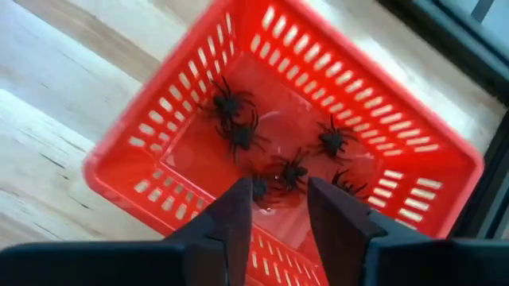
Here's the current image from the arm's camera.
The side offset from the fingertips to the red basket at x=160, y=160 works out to 3 inches left.
